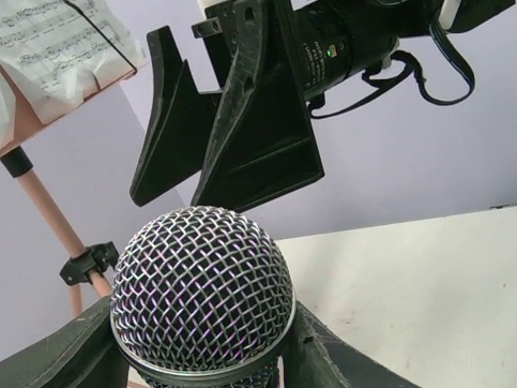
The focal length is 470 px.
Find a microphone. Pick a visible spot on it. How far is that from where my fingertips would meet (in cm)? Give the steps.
Where the fingertips would meet: pixel (204, 308), depth ≈ 14.9 cm
Microphone: pixel (201, 311), depth ≈ 10.3 cm
Ahead = object depth - fingertip depth = 10.3 - 14.9 = -4.6 cm
Right of the fingertips ≈ 0.1 cm
Down from the fingertips ≈ -0.5 cm
Straight-line distance = √(ahead² + right² + down²) = √((-4.6)² + 0.1² + (-0.5)²) = 4.6 cm
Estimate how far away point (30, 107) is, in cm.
41.4
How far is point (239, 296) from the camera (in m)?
0.105
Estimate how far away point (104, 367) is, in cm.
10.5
